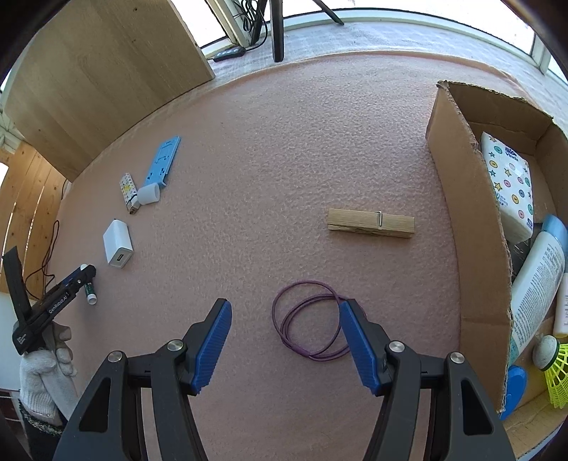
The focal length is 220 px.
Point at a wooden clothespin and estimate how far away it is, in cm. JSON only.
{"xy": [377, 223], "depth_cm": 13.2}
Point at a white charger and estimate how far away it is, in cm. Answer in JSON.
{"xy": [119, 250], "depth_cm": 19.1}
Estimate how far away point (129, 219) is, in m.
0.23
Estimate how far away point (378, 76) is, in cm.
17.8
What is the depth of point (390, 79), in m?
0.17
